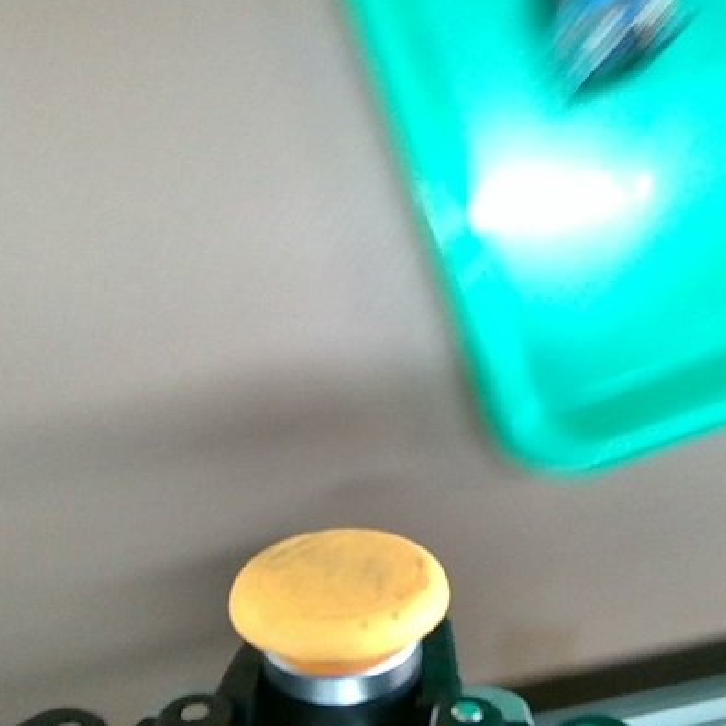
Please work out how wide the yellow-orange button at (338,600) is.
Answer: 4.1 cm
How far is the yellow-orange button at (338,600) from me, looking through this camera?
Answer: 12.9 cm
